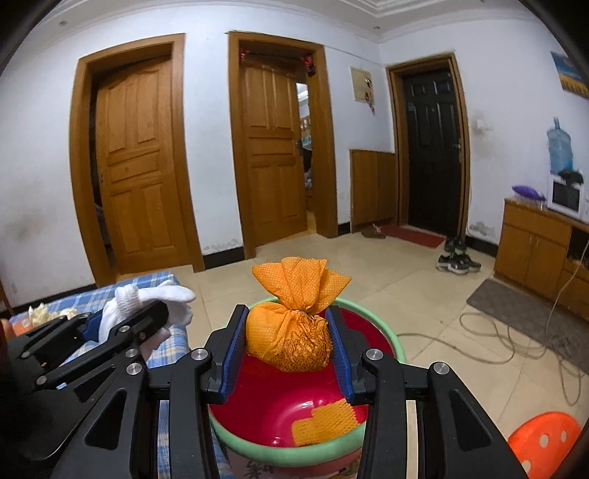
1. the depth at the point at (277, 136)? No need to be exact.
roughly 2.1 m
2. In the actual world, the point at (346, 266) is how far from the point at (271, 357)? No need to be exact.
roughly 1.6 m
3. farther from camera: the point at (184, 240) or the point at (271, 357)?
the point at (184, 240)
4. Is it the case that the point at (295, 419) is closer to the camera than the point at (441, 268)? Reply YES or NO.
YES
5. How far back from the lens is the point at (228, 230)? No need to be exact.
roughly 1.8 m
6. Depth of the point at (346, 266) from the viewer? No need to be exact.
roughly 1.7 m
